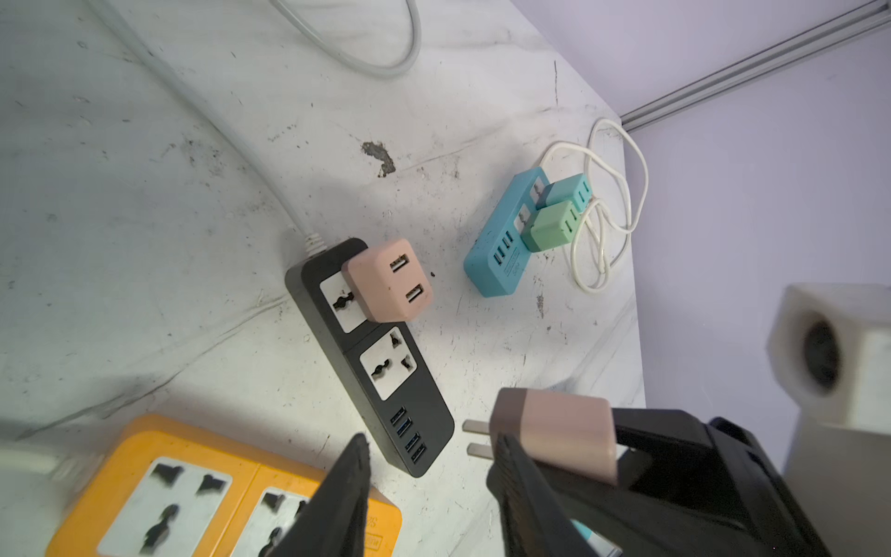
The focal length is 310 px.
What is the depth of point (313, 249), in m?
0.210
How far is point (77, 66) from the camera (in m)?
0.153
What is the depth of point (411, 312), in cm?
17.3
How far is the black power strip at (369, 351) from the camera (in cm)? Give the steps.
Real size ~ 15.8 cm
Edges: (320, 253), (428, 468)
Size in the image = sqrt((428 - 320)**2 + (468 - 253)**2) = 241 px
Distance = focal length * real size / size in the image = 310 * 15.8 / 241 = 20.3 cm
